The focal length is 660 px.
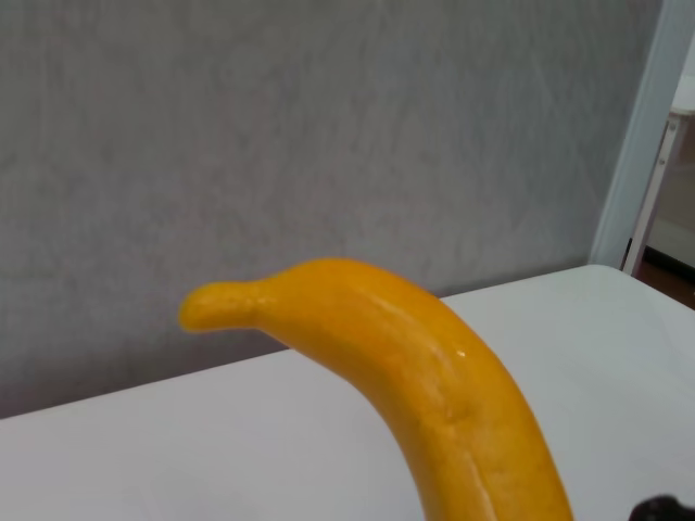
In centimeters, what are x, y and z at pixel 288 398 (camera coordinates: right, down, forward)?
(-4.4, 11.6, 56.4)

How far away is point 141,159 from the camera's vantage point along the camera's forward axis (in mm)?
516

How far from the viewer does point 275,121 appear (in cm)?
55.7

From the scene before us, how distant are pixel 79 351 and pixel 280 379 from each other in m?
0.171

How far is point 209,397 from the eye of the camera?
557 mm

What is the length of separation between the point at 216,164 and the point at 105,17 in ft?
0.450

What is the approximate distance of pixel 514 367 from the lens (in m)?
0.632

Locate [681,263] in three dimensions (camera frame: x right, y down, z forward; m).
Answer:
(1.256, -0.001, 2.460)

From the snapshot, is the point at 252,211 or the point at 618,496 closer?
the point at 618,496

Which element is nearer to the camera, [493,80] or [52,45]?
[52,45]

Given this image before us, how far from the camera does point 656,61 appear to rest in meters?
0.749

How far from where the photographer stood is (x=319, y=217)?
0.623 meters

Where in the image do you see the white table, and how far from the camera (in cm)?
(164,457), 49.4 cm

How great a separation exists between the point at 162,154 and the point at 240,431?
0.227m

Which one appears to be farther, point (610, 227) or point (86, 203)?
point (610, 227)

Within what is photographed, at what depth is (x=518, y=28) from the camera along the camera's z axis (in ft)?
2.114

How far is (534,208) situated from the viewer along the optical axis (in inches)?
30.43

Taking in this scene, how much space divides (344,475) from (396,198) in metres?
0.285
